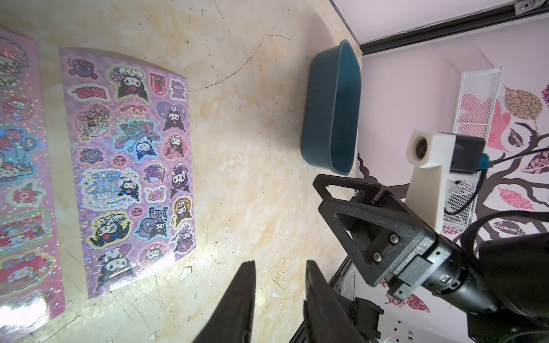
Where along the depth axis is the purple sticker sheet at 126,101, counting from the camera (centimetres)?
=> In camera coordinates, the purple sticker sheet at 126,101 has a depth of 15.2 centimetres.
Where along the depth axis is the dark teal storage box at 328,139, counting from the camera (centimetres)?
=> In camera coordinates, the dark teal storage box at 328,139 has a depth of 33.3 centimetres.
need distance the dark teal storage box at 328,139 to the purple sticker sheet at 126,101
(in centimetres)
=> The distance from the dark teal storage box at 328,139 to the purple sticker sheet at 126,101 is 27.7 centimetres.
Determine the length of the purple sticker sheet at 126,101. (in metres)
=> Physically, the purple sticker sheet at 126,101 is about 0.172 metres in length.
